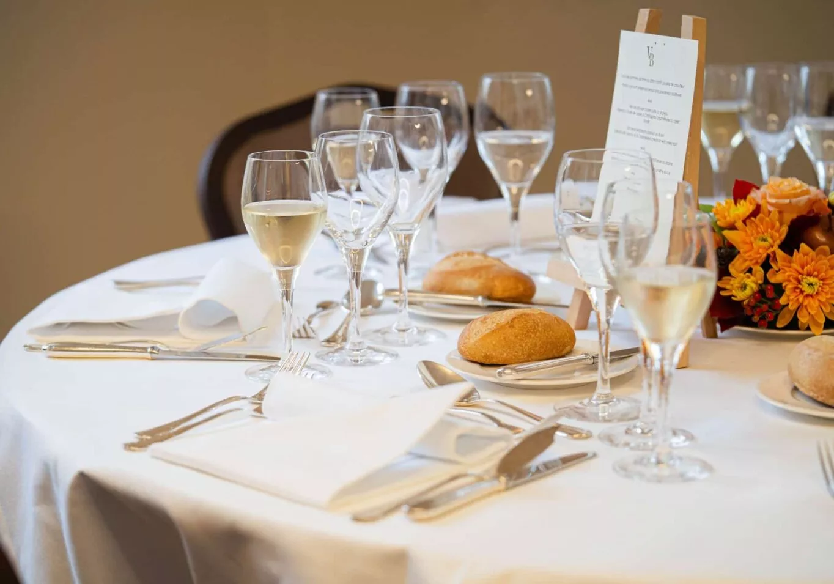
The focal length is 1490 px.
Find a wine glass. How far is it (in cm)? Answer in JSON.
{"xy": [666, 321], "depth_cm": 103.5}
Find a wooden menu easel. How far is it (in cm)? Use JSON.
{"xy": [690, 166], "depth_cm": 130.9}
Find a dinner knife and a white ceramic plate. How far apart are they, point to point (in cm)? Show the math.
Dinner knife: pixel (141, 353), depth ≈ 134.9 cm
White ceramic plate: pixel (548, 376), depth ≈ 124.2 cm
Gap in the image plane ≈ 35.8 cm
Depth gap = 134.9 - 124.2 = 10.7 cm
Distance = √(gap in the image plane² + depth gap²) = √(35.8² + 10.7²) = 37.4 cm
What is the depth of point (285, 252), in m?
1.28
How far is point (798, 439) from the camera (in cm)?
113.6
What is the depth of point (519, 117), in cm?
175.2
